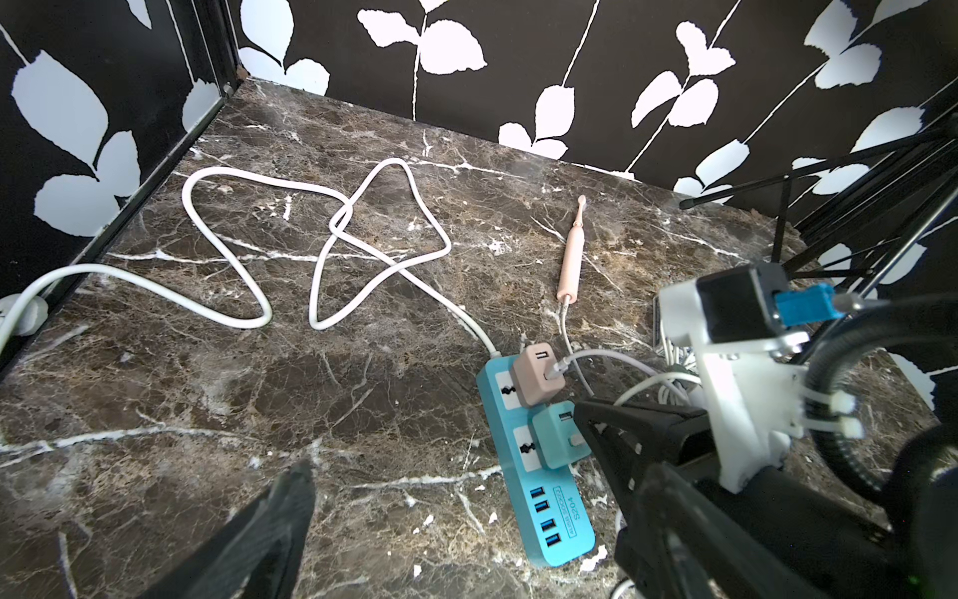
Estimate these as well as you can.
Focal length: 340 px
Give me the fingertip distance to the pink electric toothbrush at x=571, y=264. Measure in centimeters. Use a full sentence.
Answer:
The distance separating the pink electric toothbrush at x=571, y=264 from the fingertips is 39.5 centimeters.
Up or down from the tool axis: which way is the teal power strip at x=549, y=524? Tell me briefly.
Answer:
Move down.
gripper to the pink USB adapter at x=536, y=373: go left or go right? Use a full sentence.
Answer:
To reach the pink USB adapter at x=536, y=373, the hand has to go right.
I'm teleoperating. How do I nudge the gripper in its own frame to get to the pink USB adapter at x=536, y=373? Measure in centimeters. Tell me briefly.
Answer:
Move 5.6 centimeters right, 9.8 centimeters down and 16.1 centimeters forward.
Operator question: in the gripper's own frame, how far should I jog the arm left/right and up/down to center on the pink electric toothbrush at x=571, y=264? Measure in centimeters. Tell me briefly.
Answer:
Shift 13.7 centimeters right and 8.9 centimeters down.
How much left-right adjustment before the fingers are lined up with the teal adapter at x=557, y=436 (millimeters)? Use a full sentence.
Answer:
Lining my fingers up with the teal adapter at x=557, y=436 takes a sideways move of 67 millimeters right.
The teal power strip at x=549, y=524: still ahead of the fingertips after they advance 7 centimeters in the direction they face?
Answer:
Yep
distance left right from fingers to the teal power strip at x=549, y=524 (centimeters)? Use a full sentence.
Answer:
The arm's lateral step to align the jaws with the teal power strip at x=549, y=524 is 6.2 centimeters right.
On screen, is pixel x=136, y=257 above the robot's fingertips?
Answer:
Yep.
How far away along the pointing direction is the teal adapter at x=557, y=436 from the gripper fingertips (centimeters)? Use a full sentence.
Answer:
The approach depth from the fingertips to the teal adapter at x=557, y=436 is about 12.3 centimeters.
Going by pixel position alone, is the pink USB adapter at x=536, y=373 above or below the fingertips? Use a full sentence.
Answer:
In the image, the pink USB adapter at x=536, y=373 is above the fingertips.
